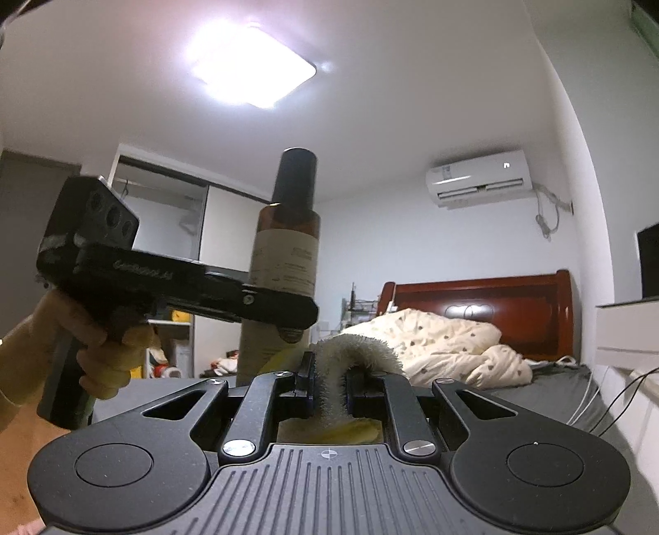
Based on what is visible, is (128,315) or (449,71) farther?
(449,71)

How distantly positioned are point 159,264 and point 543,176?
8.159ft

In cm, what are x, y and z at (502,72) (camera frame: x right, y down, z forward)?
(96.0, -117.5, 118.7)

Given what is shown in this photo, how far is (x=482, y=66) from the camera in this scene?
1198 millimetres

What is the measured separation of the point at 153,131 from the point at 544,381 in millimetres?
2858

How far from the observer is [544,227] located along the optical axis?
179.7cm

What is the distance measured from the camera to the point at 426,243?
2440mm

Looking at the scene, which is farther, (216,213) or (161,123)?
(216,213)

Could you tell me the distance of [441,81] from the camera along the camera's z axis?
54.84 inches

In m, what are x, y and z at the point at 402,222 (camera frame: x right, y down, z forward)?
(0.647, -0.548, 2.607)

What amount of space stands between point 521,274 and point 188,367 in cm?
277.6

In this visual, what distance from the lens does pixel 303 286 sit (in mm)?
196

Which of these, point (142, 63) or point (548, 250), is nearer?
point (142, 63)

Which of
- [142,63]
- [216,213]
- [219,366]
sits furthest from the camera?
[216,213]

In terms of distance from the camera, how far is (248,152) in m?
2.278

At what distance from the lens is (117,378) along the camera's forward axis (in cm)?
17.4

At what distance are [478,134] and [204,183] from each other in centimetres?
229.3

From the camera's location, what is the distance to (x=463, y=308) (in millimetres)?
2088

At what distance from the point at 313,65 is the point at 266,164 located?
1240 millimetres

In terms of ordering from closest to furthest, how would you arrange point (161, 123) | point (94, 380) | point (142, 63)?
1. point (94, 380)
2. point (142, 63)
3. point (161, 123)

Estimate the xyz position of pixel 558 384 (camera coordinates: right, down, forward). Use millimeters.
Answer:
(949, 411, 958)

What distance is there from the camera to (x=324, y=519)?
0.039 metres
